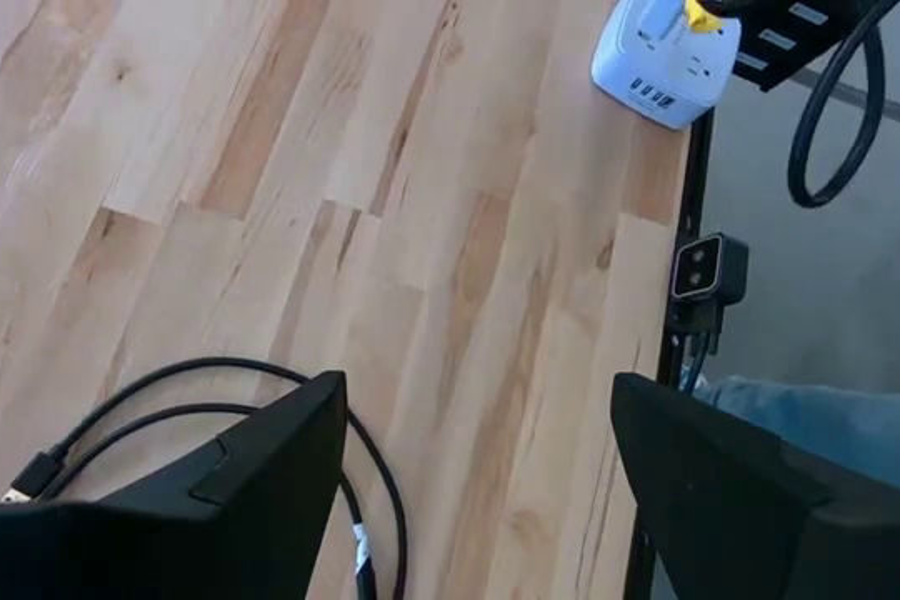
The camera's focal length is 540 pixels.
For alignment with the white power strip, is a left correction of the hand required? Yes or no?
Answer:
no
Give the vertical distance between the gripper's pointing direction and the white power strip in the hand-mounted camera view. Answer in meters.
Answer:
up 0.09 m
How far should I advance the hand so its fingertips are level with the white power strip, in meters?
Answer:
0.36 m
